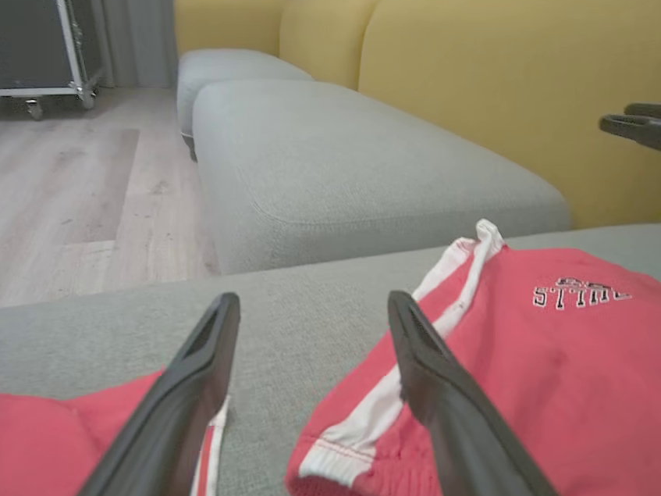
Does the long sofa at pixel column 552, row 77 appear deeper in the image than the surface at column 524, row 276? yes
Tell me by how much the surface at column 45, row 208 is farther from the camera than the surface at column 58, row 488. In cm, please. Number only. 101.0
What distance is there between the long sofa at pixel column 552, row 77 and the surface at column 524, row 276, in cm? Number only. 60.2
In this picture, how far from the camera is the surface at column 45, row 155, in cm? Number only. 153.9
